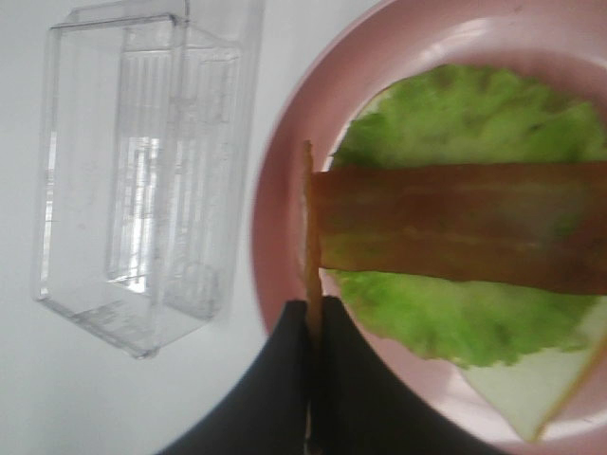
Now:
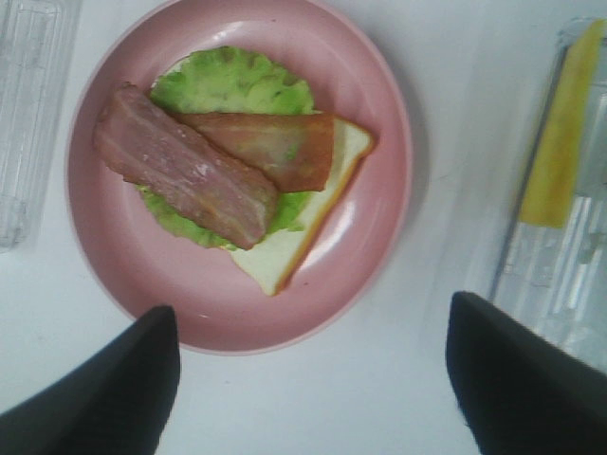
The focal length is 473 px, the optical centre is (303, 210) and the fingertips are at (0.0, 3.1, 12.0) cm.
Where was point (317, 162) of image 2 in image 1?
out of view
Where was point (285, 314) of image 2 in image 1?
out of view
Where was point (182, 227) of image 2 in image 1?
[388, 325]
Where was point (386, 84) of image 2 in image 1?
out of view
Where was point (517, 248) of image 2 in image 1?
out of view
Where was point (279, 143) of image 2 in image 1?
[543, 209]
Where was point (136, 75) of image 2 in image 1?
[321, 120]
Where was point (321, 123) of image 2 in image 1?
out of view
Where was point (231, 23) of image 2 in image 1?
[450, 28]
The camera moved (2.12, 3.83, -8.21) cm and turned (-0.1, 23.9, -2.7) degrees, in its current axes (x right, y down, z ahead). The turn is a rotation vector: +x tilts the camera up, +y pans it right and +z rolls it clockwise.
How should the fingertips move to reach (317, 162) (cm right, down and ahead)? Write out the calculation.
In image 1: out of view, so can't triangulate
Estimated depth ~ 25.0 cm
Right of the camera = (x - centre x) * depth / focal length = (317 - 303) * 25.0 / 473 = 0.7 cm
Down from the camera = (y - centre y) * depth / focal length = (162 - 210) * 25.0 / 473 = -2.5 cm
Offset = (right, down, depth) - fingertips = (0.7, -2.5, 25.0) - (0.0, 3.1, 12.0) = (0.7, -5.6, 13.0) cm
Would the fingertips close on that exact spot? no
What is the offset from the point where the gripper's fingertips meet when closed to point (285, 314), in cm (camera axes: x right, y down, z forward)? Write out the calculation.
In image 1: out of view, so can't triangulate
Estimated depth ~ 28.3 cm
Right of the camera = (x - centre x) * depth / focal length = (285 - 303) * 28.3 / 473 = -1.1 cm
Down from the camera = (y - centre y) * depth / focal length = (314 - 210) * 28.3 / 473 = 6.2 cm
Offset = (right, down, depth) - fingertips = (-1.1, 6.2, 28.3) - (0.0, 3.1, 12.0) = (-1.1, 3.1, 16.3) cm
Would the fingertips close on that exact spot? no
